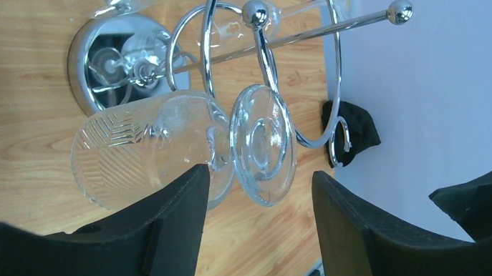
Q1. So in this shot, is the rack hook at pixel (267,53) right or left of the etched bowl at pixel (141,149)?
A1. Right.

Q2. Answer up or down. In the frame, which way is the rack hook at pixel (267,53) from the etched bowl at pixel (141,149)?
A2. Up.

